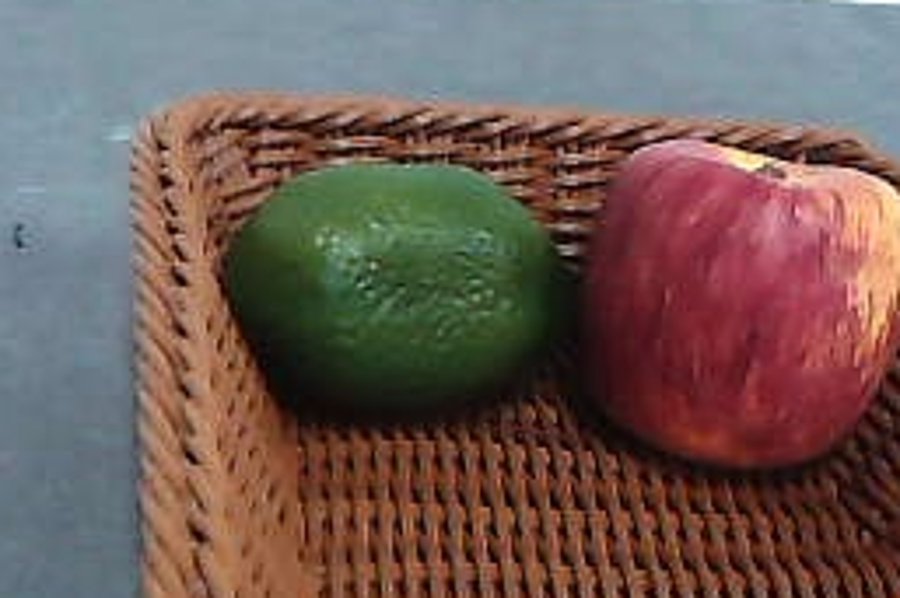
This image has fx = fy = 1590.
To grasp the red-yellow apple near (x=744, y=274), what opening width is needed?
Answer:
6.8 cm.
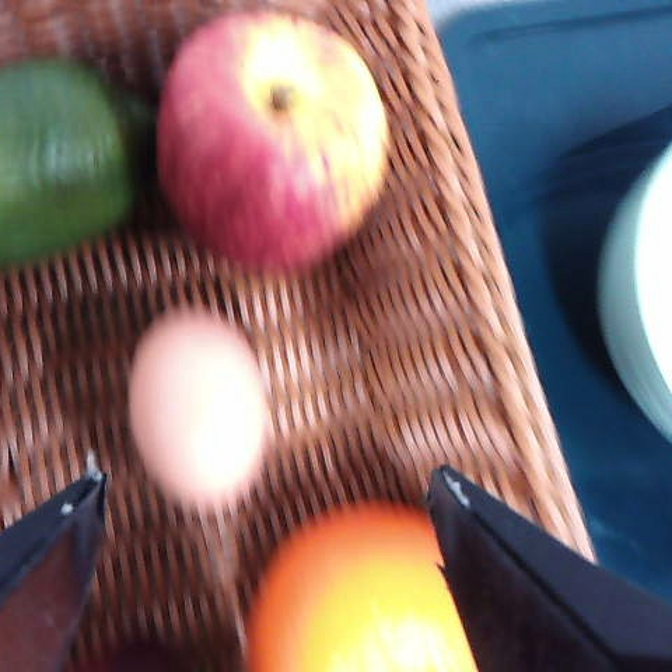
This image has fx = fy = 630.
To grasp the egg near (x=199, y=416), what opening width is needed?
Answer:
4.3 cm.
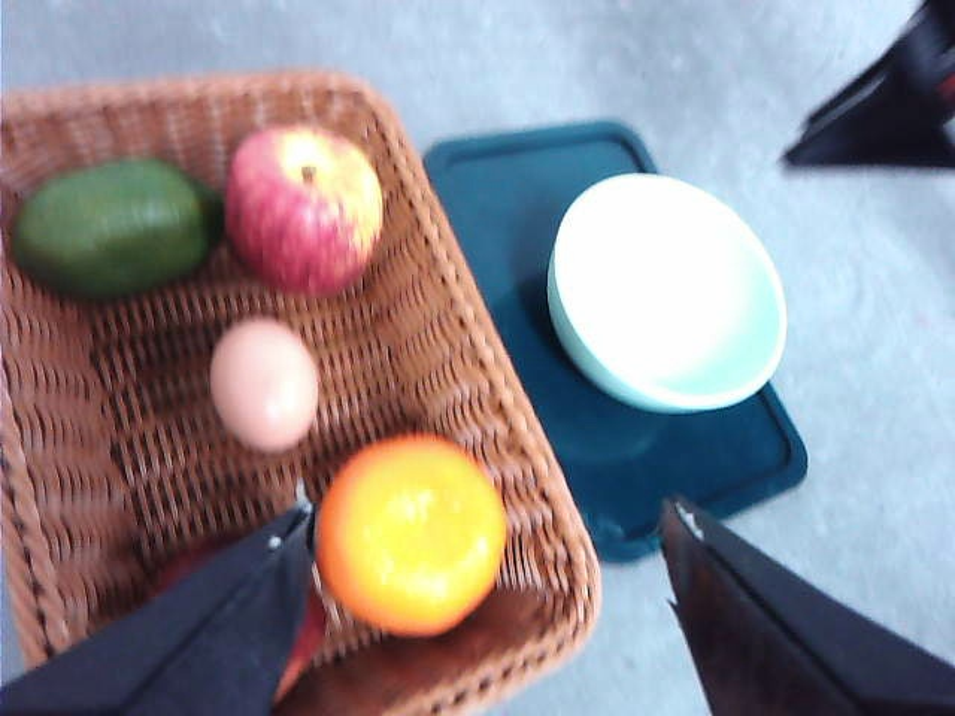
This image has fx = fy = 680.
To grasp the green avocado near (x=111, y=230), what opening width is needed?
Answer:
5.3 cm.
